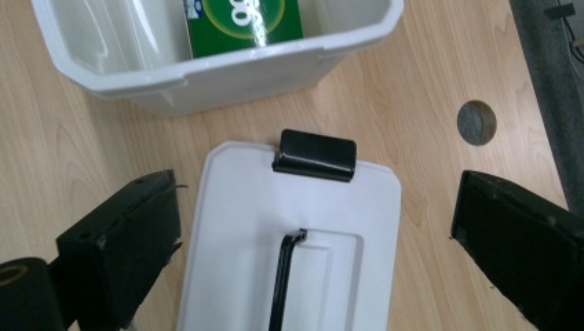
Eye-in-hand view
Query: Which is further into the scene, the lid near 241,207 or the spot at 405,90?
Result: spot at 405,90
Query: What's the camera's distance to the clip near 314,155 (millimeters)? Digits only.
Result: 246
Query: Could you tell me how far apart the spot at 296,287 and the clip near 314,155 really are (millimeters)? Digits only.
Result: 112
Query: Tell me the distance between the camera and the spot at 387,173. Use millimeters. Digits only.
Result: 270
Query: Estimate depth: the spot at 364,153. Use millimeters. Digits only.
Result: 294
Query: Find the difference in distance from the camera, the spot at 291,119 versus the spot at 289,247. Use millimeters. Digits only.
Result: 70
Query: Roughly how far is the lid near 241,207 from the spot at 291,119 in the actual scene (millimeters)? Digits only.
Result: 96
